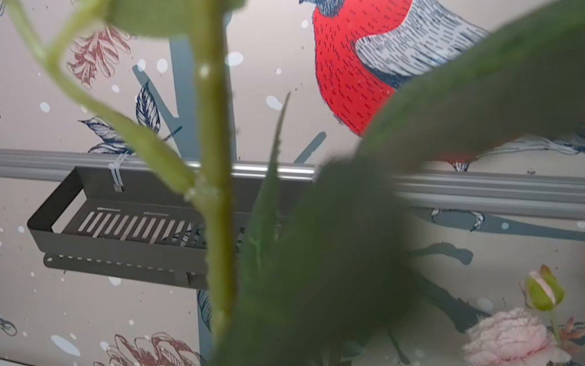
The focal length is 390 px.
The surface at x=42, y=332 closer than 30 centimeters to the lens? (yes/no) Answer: no
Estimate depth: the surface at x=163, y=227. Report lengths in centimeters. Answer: ~50.5 centimeters
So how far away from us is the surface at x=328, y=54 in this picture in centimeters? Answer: ~48.8 centimeters
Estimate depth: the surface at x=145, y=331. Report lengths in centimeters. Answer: ~66.6 centimeters
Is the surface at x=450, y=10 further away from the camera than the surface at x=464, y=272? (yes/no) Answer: no
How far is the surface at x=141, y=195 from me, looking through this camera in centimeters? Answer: ~52.1 centimeters
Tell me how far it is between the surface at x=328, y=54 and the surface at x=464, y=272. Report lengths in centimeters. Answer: ~31.9 centimeters
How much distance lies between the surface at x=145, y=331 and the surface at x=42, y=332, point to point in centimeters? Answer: ~23.3 centimeters
